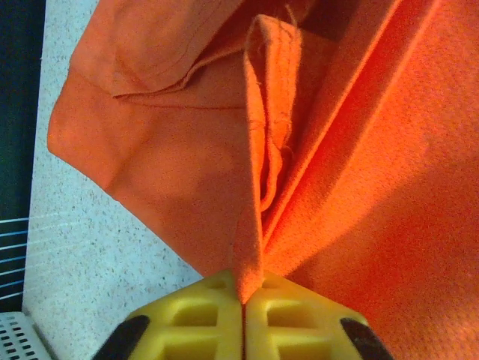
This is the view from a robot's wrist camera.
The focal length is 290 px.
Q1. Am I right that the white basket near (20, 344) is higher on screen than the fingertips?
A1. no

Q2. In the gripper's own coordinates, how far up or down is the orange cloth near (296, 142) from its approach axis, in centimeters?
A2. up by 3.6 centimeters

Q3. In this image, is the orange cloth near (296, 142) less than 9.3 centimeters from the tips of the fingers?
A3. yes

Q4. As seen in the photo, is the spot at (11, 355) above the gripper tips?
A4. no

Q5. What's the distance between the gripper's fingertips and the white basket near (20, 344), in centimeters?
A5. 34.9 centimeters

